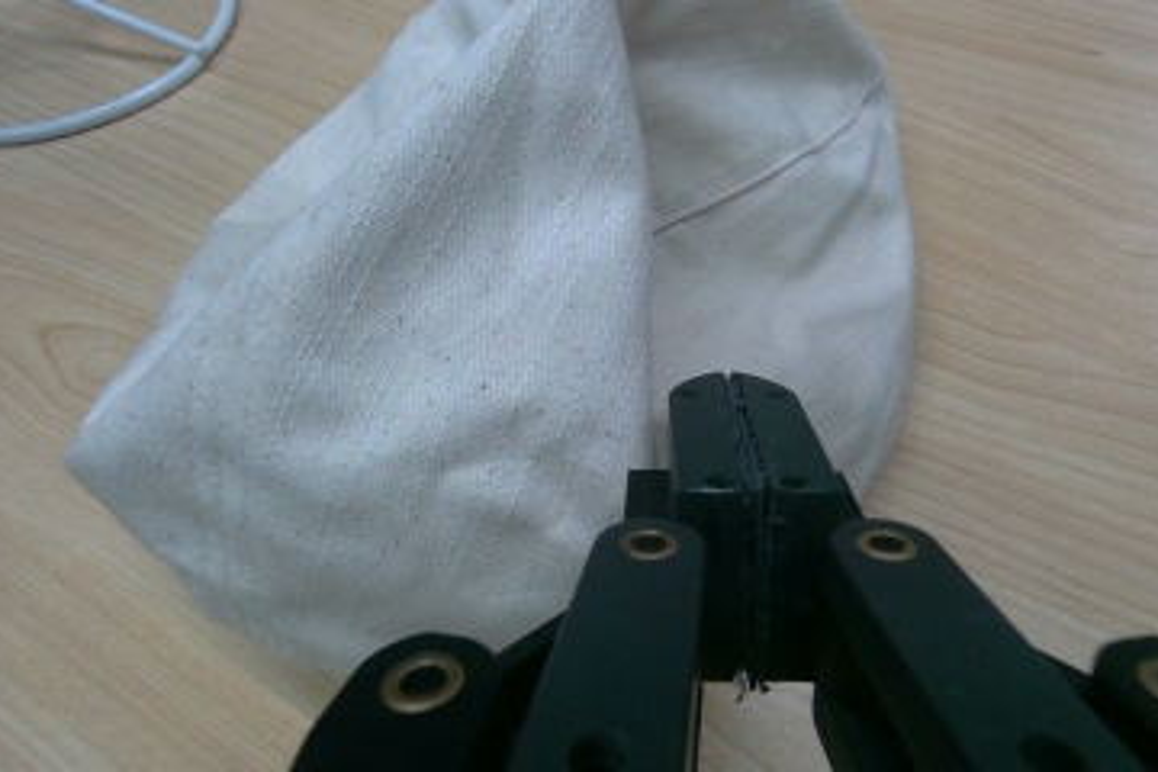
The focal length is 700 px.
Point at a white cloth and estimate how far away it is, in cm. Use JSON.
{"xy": [587, 217], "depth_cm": 13.1}
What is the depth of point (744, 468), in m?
0.088
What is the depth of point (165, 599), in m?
0.167
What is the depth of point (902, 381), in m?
0.189
